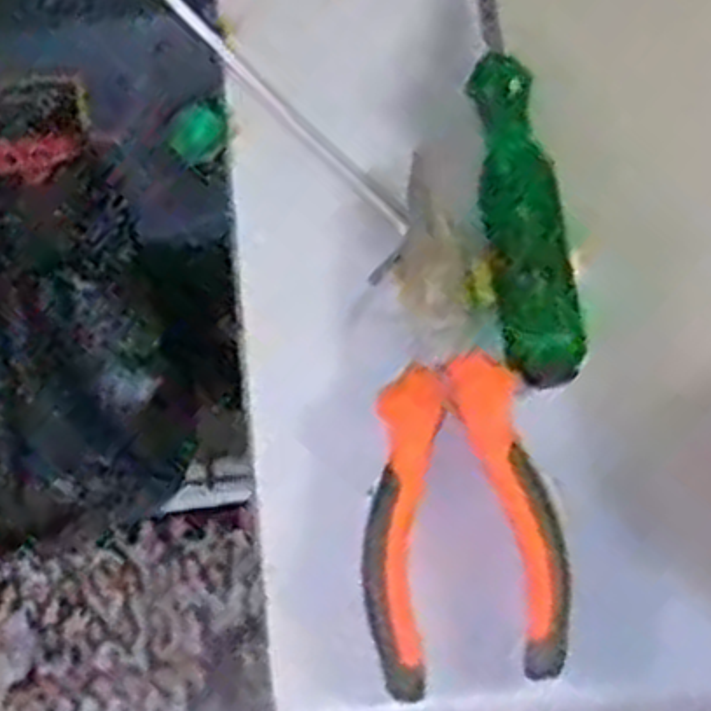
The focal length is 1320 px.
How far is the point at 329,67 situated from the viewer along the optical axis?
425 millimetres

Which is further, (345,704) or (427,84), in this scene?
(427,84)

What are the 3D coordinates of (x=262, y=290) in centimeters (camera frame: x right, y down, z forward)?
(-2.8, -2.0, 40.8)

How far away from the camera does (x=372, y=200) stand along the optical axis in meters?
0.413

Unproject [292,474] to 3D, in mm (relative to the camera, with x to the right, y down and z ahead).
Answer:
(-19, 36, 399)

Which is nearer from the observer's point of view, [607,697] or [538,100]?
[607,697]

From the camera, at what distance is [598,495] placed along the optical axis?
0.392 m

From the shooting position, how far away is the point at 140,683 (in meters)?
1.020

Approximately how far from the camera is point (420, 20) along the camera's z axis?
16.75 inches

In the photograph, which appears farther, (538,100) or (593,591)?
(538,100)

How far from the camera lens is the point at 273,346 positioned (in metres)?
0.404

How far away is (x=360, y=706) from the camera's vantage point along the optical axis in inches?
14.96

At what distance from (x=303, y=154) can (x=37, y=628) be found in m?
0.717

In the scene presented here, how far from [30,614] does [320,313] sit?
0.712 metres

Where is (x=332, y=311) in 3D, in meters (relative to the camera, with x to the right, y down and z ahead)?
(-0.007, -0.013, 0.407)

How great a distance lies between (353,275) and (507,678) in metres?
0.129

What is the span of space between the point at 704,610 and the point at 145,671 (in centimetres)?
71.8

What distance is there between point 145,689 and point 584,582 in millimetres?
704

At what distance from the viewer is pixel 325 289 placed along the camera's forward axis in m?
0.407

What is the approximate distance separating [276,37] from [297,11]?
1.1cm

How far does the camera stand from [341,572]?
392 millimetres
